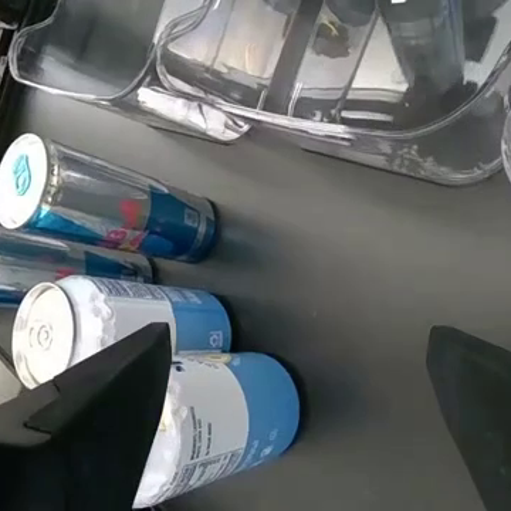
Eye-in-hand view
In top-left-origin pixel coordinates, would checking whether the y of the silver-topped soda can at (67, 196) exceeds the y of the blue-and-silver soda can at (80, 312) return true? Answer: no
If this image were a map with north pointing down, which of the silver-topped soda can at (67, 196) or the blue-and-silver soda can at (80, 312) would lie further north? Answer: the blue-and-silver soda can
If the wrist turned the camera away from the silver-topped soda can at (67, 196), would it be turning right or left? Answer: right
